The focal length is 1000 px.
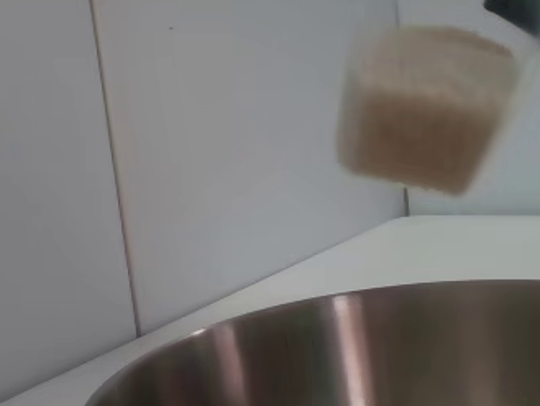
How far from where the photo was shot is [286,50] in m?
0.829

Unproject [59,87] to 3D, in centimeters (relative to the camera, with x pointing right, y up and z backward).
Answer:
(-13.4, 7.3, -63.7)

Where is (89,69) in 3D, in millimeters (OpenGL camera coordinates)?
(-118, 87, -656)

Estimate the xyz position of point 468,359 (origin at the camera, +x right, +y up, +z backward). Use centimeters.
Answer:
(7.8, -6.1, -39.5)

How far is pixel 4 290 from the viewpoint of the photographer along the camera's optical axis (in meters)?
0.602

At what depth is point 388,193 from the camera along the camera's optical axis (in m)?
0.965

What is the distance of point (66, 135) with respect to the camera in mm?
641

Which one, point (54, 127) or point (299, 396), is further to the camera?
point (54, 127)

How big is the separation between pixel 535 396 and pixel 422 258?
43.4 cm

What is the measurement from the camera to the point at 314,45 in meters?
0.862

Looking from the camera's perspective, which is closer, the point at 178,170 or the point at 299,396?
the point at 299,396

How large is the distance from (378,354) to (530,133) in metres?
0.551

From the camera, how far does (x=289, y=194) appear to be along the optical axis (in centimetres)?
83.7

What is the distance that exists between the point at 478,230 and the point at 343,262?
13.0cm

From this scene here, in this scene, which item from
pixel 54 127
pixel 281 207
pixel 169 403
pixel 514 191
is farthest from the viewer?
pixel 514 191

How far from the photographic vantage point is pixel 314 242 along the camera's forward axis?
867mm

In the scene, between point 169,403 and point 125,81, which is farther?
point 125,81

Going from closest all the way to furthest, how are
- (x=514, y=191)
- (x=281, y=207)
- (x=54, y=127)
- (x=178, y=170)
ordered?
(x=54, y=127)
(x=178, y=170)
(x=281, y=207)
(x=514, y=191)

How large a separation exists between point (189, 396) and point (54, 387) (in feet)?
0.894

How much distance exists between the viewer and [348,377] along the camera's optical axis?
40.0 centimetres

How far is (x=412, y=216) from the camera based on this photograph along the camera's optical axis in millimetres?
983

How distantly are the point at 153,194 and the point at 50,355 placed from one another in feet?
0.460

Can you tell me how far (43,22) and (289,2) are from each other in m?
0.265
